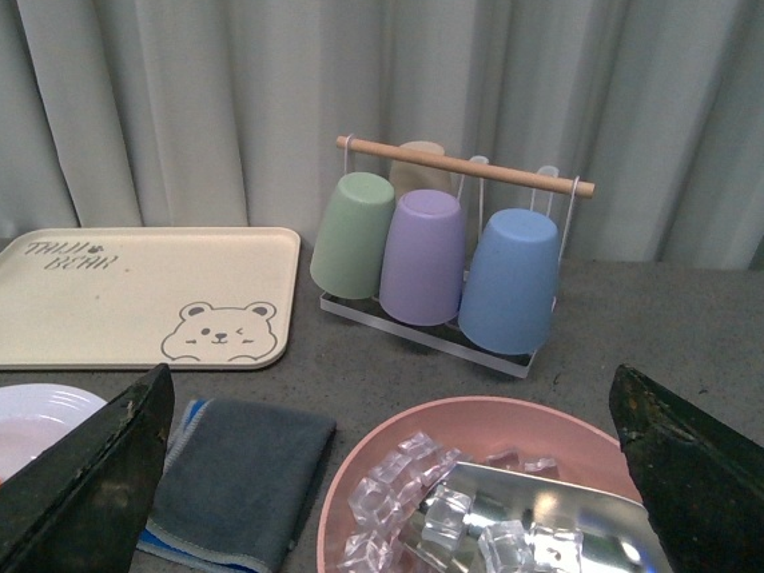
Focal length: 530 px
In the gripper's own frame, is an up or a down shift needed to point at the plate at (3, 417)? Move the gripper down.
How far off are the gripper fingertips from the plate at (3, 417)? It measures 44.6 centimeters.
